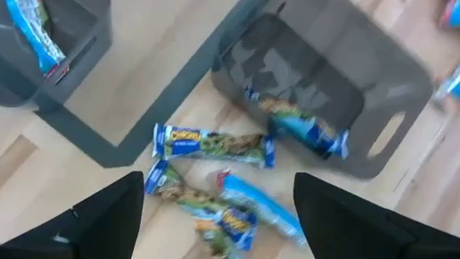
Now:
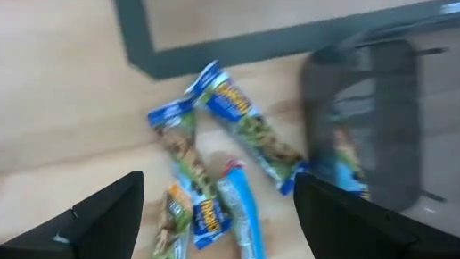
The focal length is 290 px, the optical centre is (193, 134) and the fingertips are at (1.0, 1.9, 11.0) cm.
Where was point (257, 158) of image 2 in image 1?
[233, 159]
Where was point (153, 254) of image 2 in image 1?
out of view
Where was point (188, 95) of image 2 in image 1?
[157, 156]
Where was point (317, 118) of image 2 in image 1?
[247, 104]
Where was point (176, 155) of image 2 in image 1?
[179, 200]
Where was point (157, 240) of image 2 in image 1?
out of view
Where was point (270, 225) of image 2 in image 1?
[284, 195]
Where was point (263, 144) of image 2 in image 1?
[228, 147]
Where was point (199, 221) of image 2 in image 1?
[230, 231]
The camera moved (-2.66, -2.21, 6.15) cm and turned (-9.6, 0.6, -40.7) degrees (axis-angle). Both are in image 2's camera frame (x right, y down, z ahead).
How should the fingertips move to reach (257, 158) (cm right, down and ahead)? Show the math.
Same point in image 1: (233, 159)
Lens distortion: small
With the camera's turn undone = (233, 159) rotated by (9.6, -0.6, 40.7) degrees = (221, 133)
Parallax in x = 221 - 257 = -36 px
Pixels from centre = 221 - 193 = 28 px
Depth = (focal length × move right - pixels from centre × move ahead) / parallax = (290 × (-2.66) - 28 × 6.15) / (-36) = (-771.4 - 172.2) / (-36) = -943.6 / (-36) = 26.2 cm
Right of the camera = (x - centre x) × depth / focal length = (257 - 193) × 26.2 / 290 = 5.8 cm
Down from the camera = (y - centre y) × depth / focal length = (158 - 134) × 26.2 / 290 = 2.2 cm
From the fingertips = (right, down, depth) - fingertips = (5.8, 2.2, 26.2) - (1.0, 1.9, 11.0) = (4.8, 0.3, 15.2) cm
Between the fingers? no
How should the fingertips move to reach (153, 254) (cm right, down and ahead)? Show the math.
Same point in image 1: out of view, so can't triangulate
Depth by eye ≈ 25.4 cm
Right of the camera = (x - centre x) × depth / focal length = (153 - 193) × 25.4 / 290 = -3.5 cm
Down from the camera = (y - centre y) × depth / focal length = (254 - 134) × 25.4 / 290 = 10.5 cm
From the fingertips = (right, down, depth) - fingertips = (-3.5, 10.5, 25.4) - (1.0, 1.9, 11.0) = (-4.5, 8.6, 14.4) cm
Between the fingers? no
